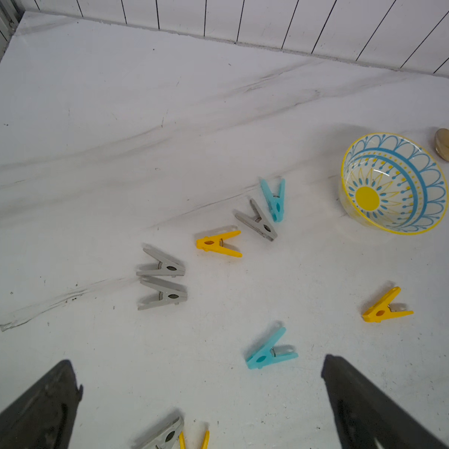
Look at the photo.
(1) How far off are the gripper fingertips from the yellow plastic clothespin near (380,312)?
Solution: 29.6 cm
(2) How far off are the gripper fingertips from the teal-blue plastic clothespin near (262,357)?
Solution: 20.6 cm
